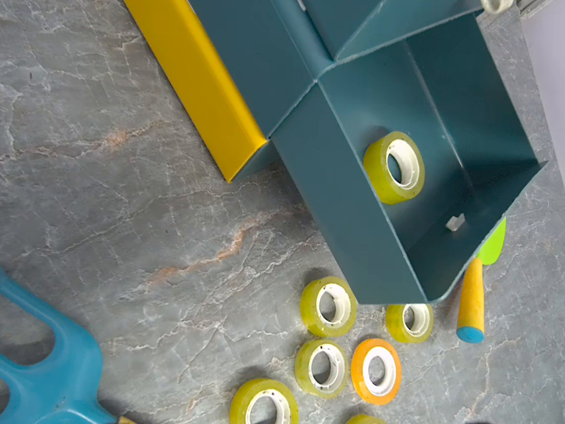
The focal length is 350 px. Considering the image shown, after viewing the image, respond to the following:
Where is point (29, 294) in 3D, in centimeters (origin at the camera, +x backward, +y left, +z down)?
(-20.1, 14.6, 4.5)

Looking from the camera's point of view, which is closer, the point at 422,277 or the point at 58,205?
the point at 422,277

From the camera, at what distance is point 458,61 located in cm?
29.5

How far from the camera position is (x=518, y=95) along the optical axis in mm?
586

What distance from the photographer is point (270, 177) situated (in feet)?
1.047

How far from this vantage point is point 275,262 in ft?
0.977

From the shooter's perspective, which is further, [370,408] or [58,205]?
[370,408]

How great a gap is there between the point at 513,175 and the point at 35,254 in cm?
36.1

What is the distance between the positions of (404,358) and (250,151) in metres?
0.244

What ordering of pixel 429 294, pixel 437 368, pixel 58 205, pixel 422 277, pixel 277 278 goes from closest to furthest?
pixel 429 294 < pixel 422 277 < pixel 58 205 < pixel 277 278 < pixel 437 368

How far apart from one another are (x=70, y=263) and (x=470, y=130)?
12.97 inches

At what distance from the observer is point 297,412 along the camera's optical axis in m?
0.252

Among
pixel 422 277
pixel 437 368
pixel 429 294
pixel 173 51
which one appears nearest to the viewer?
pixel 429 294

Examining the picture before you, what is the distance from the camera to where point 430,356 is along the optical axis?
349mm

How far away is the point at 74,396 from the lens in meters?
0.195

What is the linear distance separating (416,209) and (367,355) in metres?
0.130

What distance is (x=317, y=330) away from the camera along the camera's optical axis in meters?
0.286

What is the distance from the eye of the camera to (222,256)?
0.278m

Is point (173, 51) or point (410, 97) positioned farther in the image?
point (410, 97)

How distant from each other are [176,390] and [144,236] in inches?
4.14

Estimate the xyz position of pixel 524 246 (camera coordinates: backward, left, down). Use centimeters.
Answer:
(-48.3, -34.3, 4.7)

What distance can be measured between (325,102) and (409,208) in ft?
0.445

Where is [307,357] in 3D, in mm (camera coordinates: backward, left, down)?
(-271, -21, 110)
